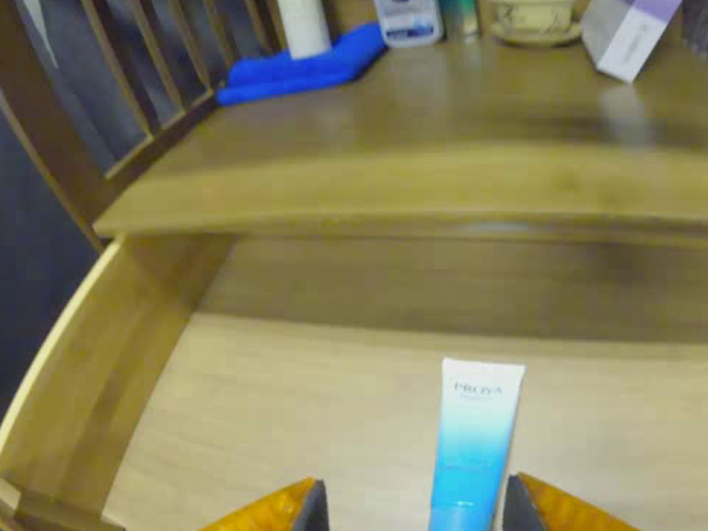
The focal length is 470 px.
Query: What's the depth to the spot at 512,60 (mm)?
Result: 343 millimetres.
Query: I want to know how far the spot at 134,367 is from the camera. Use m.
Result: 0.304 metres.
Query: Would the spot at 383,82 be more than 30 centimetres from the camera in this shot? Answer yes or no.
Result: Yes.
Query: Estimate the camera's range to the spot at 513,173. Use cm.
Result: 21.1 centimetres.
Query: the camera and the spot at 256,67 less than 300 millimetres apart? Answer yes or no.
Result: No.
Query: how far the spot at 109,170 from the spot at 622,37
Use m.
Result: 0.387 metres.
